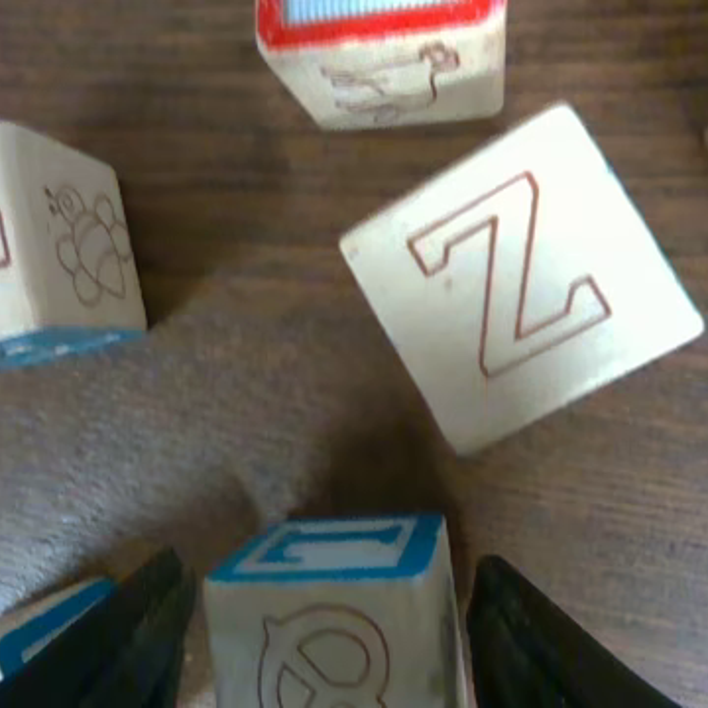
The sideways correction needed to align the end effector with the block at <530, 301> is 2.3 cm right.
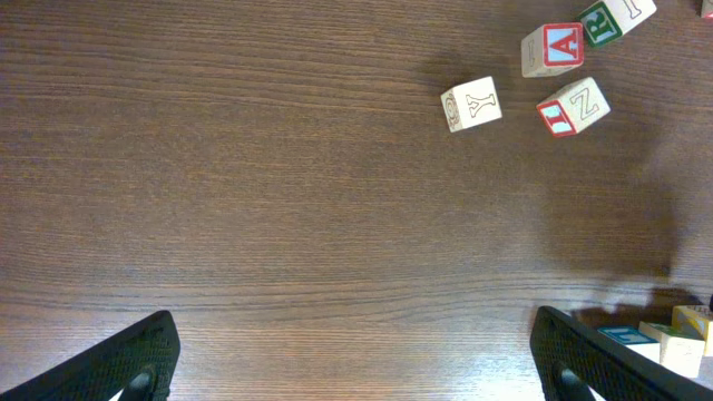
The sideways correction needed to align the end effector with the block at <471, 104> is 8.2 cm right.
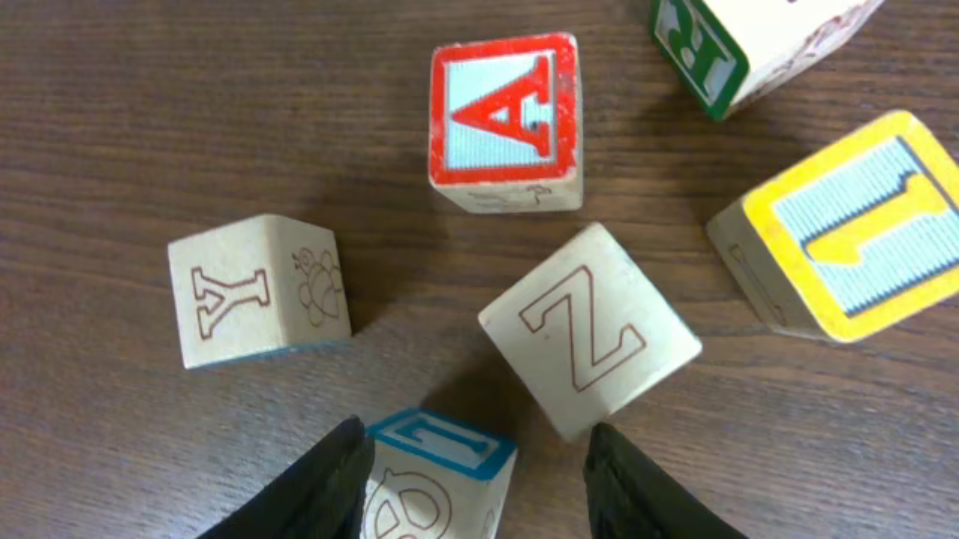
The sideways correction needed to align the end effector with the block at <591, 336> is 2.2 cm right.
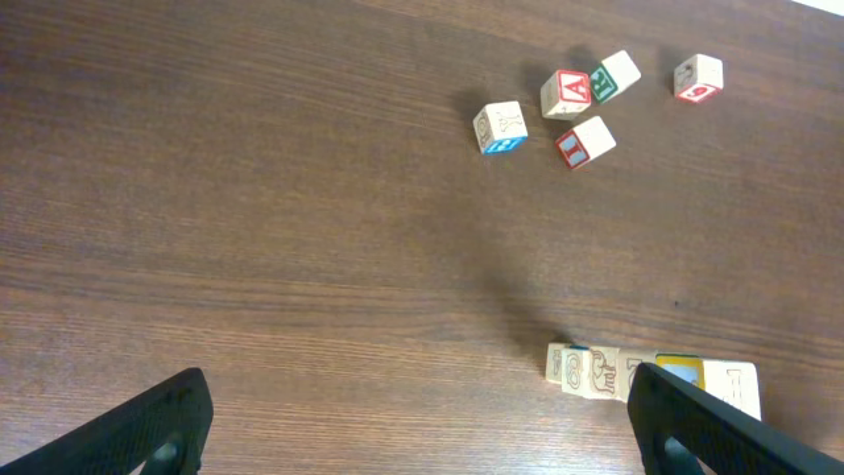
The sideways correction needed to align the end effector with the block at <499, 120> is 6.1 cm right.
